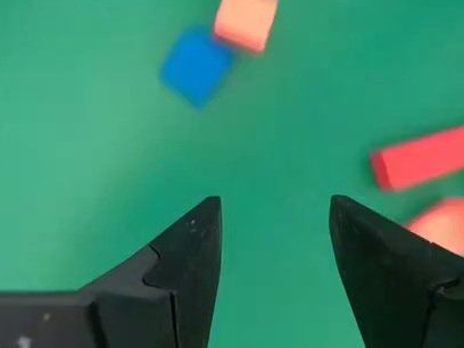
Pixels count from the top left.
Operator: width of the blue block (m)? Just the number.
Robot: 0.031
